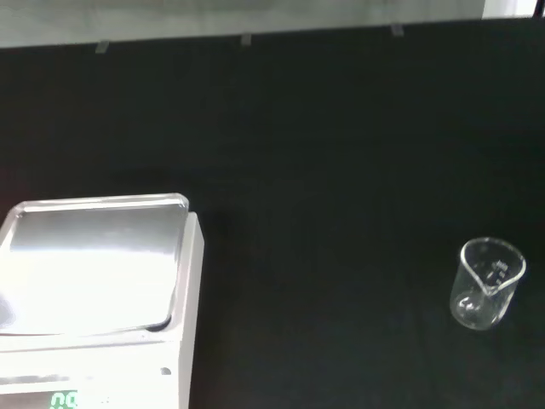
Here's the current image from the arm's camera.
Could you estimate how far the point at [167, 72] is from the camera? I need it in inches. 34.6 in from the camera.
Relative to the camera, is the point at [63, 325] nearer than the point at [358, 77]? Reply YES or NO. YES
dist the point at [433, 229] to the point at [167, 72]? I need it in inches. Looks like 20.6 in.
